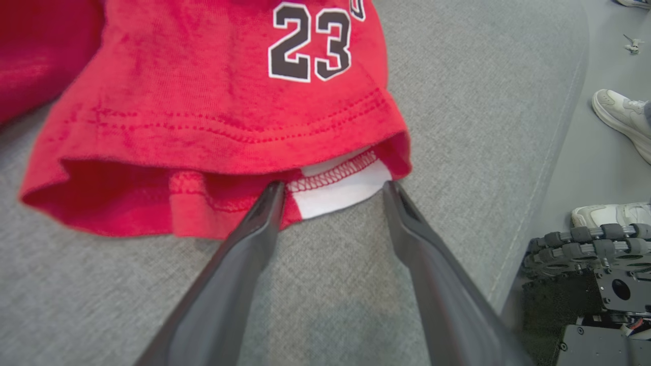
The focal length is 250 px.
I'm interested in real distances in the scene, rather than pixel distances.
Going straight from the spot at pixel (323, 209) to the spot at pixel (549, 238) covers 38.1 cm.
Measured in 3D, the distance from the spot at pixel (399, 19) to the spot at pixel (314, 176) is 13.8 cm.
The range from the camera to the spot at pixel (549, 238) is 32.0 cm.
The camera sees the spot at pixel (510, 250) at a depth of 11.6 cm.
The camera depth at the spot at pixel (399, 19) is 16.9 cm.
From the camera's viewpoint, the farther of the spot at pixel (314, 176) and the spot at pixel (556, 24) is the spot at pixel (556, 24).
